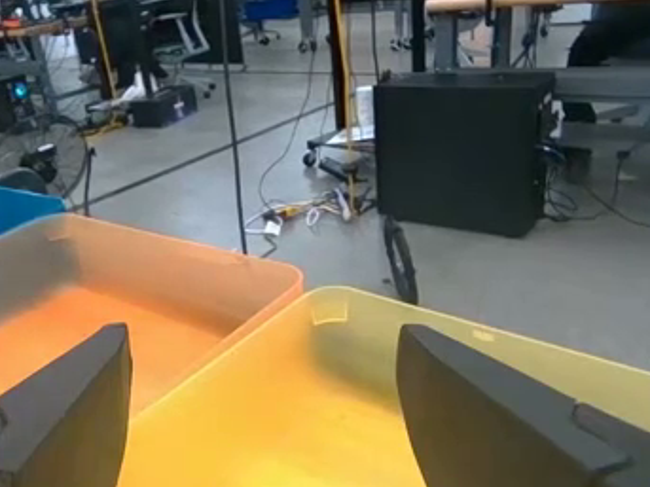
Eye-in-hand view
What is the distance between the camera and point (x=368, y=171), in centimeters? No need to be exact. It's 312 cm away.
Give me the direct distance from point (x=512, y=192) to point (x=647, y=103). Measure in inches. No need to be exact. About 22 in, straight-line.
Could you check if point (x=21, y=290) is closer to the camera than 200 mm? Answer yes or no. no
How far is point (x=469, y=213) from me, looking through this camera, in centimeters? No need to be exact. It's about 250 cm away.
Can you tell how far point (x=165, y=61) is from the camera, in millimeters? Looks like 5383 mm.
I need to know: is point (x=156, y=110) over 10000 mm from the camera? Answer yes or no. no
